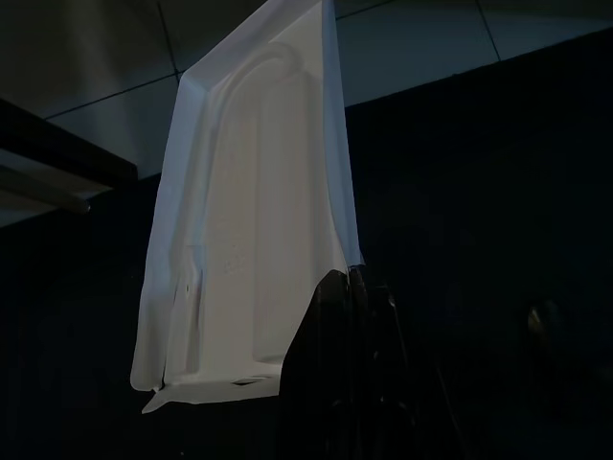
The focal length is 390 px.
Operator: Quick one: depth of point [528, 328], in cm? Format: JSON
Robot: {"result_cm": 61.3}
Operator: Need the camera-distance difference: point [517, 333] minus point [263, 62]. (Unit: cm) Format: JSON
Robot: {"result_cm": 40.3}
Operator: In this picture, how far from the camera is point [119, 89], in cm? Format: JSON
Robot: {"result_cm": 76.7}
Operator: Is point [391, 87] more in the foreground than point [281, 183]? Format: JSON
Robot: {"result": false}
